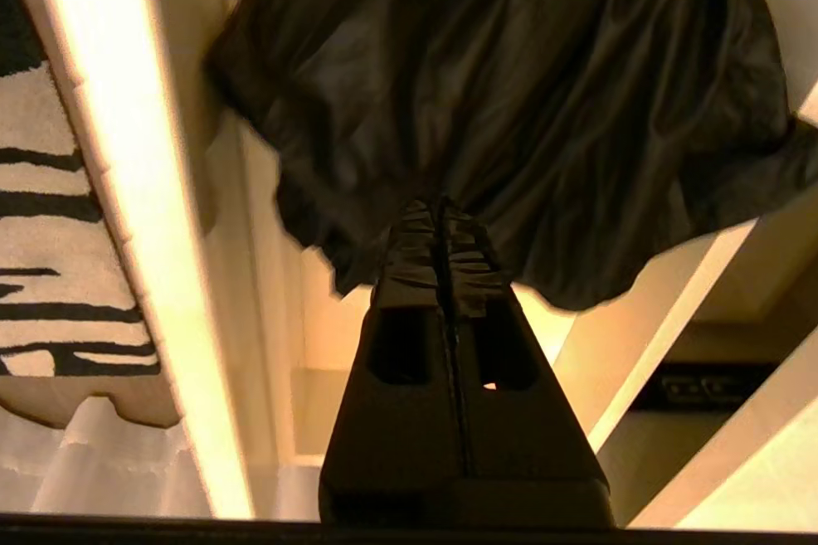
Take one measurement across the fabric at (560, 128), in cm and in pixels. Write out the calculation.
Actual size ≈ 18.2 cm
Edges: (255, 128), (815, 128)
Apparent size = 815 − 255 = 560 px
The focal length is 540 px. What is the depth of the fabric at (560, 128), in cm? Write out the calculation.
Distance = focal length × actual size / apparent size = 540 × 18.2 / 560 = 17.6 cm
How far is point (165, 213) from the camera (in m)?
0.154
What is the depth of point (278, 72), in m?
0.167
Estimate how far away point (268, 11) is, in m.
0.163
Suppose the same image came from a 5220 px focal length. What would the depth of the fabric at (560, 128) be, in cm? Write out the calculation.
Distance = focal length × actual size / apparent size = 5220 × 18.2 / 560 = 169.7 cm
